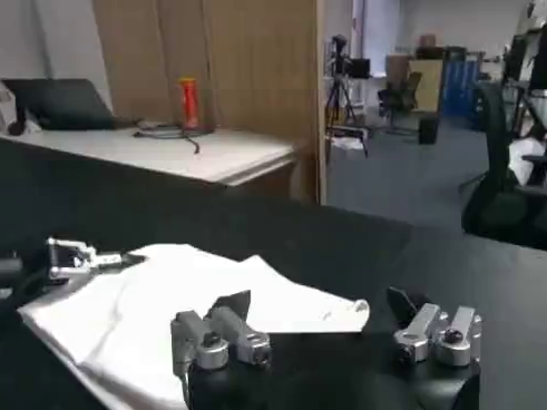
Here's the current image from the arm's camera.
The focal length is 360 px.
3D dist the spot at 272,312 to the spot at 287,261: 138 mm
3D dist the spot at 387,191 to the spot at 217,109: 1992 mm
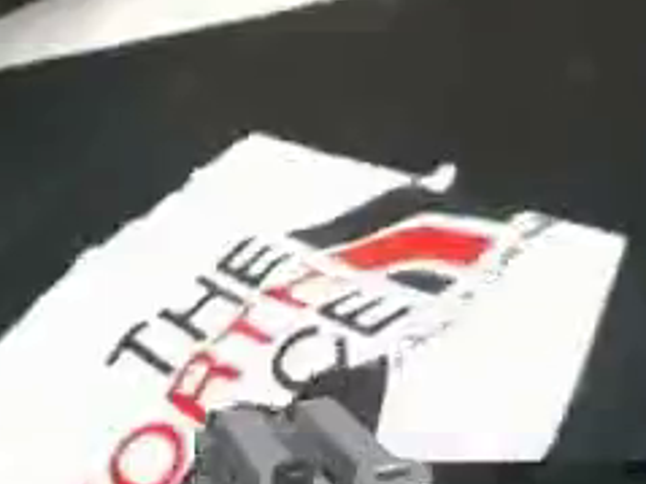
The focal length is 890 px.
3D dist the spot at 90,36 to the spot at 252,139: 666 mm
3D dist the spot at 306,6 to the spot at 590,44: 395 mm
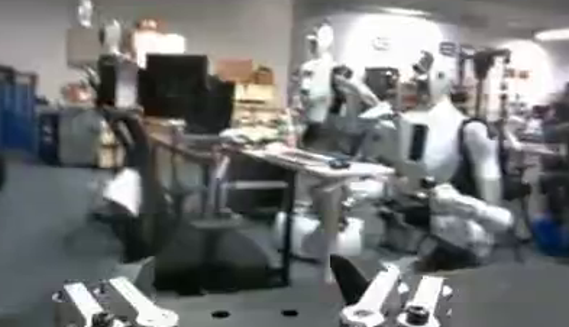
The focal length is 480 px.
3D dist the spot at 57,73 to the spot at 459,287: 6906 mm
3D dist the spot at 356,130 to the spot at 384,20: 5740 mm
